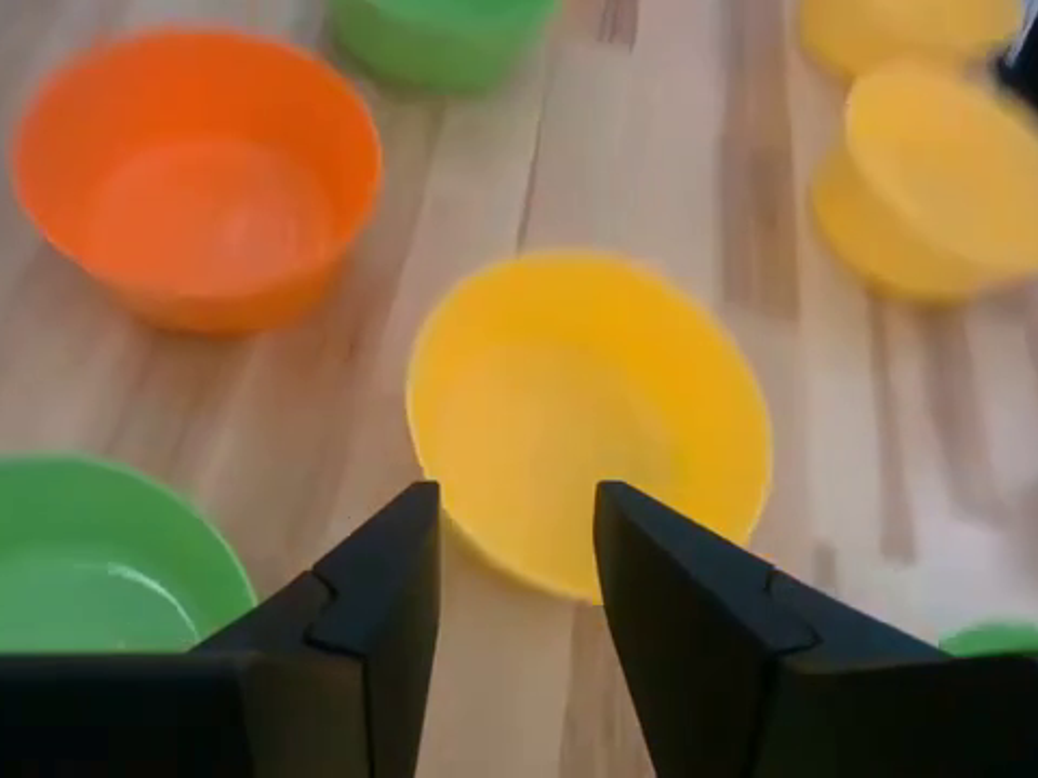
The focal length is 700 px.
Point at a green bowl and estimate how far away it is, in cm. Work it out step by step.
Position in the image: (433, 44)
Edges: (342, 46), (533, 46)
Size in pixels = 533 - 342 = 191 px
Real size ≈ 9.0 cm
Distance from the camera = focal length · real size / size in pixels = 700 · 9.0 / 191 = 33.0 cm
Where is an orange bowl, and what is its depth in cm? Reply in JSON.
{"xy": [197, 152], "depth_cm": 29.0}
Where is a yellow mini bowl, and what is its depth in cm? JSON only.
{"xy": [952, 193], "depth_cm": 35.5}
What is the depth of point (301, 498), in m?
0.24
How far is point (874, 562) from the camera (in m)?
0.27
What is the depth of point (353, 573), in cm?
7.4
